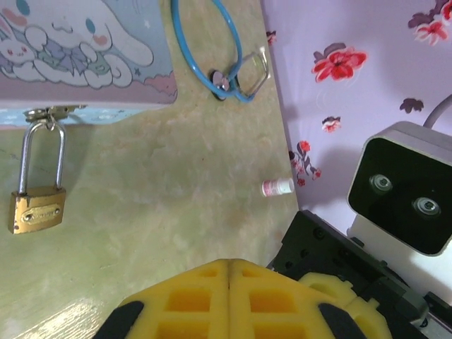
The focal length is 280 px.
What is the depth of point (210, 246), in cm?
34.9
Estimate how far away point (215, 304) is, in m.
0.063
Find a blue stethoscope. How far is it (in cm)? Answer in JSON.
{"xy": [224, 86], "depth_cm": 41.2}
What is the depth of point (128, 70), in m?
0.180
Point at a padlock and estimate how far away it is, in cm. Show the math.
Location: (37, 207)
Edges: (34, 231), (47, 120)
Apparent size = sqrt((47 - 34)^2 + (231 - 120)^2) = 112 px
Real size ≈ 7.2 cm
Depth = focal length * real size / apparent size = 280 * 7.2 / 112 = 18.0 cm
